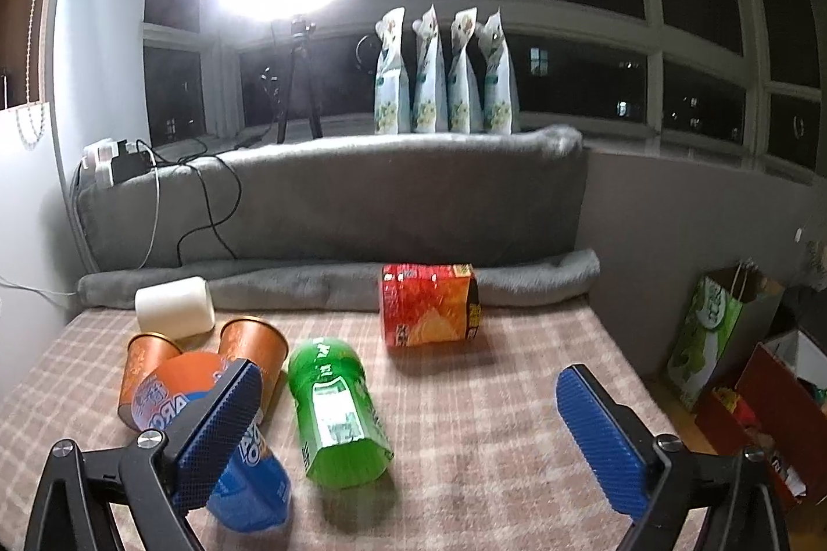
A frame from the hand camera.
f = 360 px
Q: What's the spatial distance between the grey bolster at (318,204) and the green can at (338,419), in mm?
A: ~293 millimeters
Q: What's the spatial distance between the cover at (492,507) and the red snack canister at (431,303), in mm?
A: ~189 millimeters
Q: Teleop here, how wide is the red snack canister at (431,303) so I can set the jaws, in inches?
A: ~3.7 inches
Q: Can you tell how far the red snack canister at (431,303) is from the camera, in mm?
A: ~331 millimeters
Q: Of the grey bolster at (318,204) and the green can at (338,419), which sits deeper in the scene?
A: the grey bolster
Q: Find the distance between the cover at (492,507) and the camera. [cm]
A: ~19.8 centimeters
